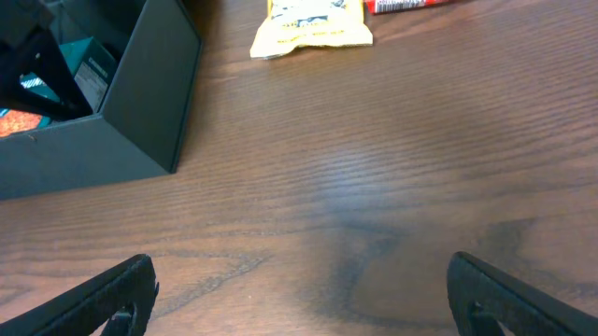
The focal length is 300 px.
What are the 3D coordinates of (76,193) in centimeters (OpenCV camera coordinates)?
(-19.8, 2.4, 27.1)

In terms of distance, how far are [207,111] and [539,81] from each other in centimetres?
26.5

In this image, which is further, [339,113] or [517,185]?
[339,113]

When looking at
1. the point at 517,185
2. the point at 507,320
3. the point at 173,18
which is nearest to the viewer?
the point at 507,320

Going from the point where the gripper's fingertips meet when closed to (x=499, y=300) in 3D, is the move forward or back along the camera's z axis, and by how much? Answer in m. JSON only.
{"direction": "back", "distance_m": 0.024}

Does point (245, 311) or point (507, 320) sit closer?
point (507, 320)

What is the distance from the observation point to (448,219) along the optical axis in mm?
181

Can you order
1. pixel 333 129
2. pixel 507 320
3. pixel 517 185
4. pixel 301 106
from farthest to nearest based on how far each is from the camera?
pixel 301 106 > pixel 333 129 > pixel 517 185 > pixel 507 320

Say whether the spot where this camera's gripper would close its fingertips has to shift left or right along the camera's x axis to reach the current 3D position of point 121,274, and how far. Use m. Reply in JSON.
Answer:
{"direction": "left", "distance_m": 0.045}

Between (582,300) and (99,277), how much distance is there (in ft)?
0.675

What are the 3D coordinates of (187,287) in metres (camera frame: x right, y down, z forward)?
(-0.073, 0.080, 0.201)

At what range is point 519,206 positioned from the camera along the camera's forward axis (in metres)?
0.175

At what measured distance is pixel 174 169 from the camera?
0.837 feet

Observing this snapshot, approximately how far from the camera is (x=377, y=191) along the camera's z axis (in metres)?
0.202

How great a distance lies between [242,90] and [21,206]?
234 mm

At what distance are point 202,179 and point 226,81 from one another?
0.357ft

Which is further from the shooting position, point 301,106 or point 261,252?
point 301,106

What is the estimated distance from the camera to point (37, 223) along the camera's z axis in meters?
0.264

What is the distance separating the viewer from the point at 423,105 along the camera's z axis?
228mm

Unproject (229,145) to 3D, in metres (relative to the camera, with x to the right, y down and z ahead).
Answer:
(-0.056, -0.018, 0.255)

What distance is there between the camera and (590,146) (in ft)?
0.599

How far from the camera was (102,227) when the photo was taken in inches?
9.62

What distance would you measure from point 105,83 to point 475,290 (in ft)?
1.250

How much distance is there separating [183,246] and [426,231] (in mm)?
164

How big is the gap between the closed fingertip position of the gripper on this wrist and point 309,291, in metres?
0.095

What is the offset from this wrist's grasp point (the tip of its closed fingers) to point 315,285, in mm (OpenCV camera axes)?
(12, 36, 87)

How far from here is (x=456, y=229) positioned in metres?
0.178
